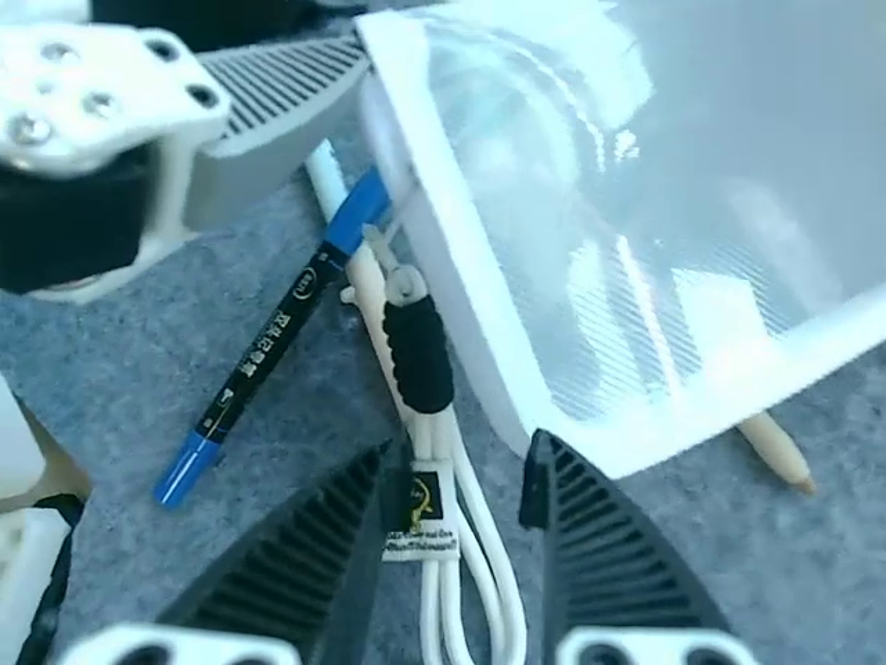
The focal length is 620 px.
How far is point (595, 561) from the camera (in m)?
0.090
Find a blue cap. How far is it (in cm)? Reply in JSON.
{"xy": [187, 470], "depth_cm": 19.9}
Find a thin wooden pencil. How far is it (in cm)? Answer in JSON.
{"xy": [774, 449], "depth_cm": 20.0}
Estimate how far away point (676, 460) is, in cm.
20.6
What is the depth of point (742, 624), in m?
0.190
